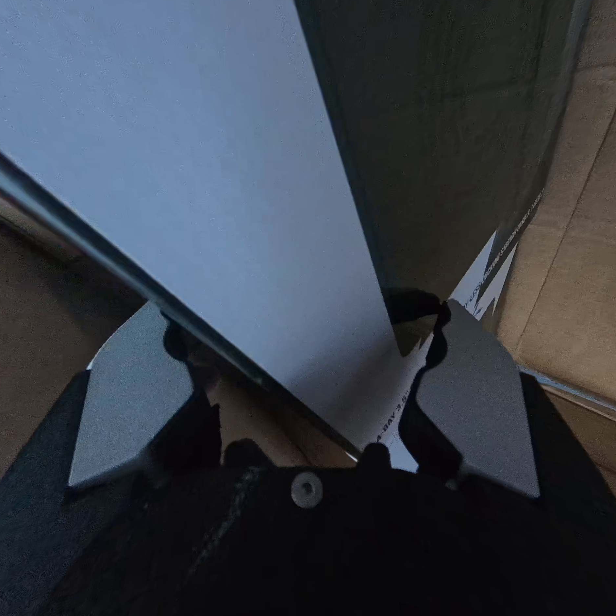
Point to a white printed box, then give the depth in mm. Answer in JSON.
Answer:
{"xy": [182, 165], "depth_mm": 47}

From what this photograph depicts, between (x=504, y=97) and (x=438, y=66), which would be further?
(x=504, y=97)

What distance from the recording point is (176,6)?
1.56 inches

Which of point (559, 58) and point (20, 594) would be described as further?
point (559, 58)

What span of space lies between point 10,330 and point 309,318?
0.898 feet

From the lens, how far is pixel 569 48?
131mm

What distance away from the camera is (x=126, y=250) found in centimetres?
4.5

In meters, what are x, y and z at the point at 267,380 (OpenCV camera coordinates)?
(-0.011, 0.021, 0.075)

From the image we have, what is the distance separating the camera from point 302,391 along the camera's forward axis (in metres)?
0.088

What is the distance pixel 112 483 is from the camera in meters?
0.053

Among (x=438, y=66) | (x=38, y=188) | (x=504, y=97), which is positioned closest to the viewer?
(x=38, y=188)

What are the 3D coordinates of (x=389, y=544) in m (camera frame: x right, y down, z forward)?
(0.013, 0.038, 0.042)

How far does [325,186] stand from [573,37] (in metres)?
0.174

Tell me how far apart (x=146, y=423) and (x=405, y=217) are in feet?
0.332

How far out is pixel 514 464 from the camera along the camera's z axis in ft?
0.186

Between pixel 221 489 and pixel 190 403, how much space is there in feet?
0.084

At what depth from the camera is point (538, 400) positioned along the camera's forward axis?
2.78 inches

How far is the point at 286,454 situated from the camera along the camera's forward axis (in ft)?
1.149
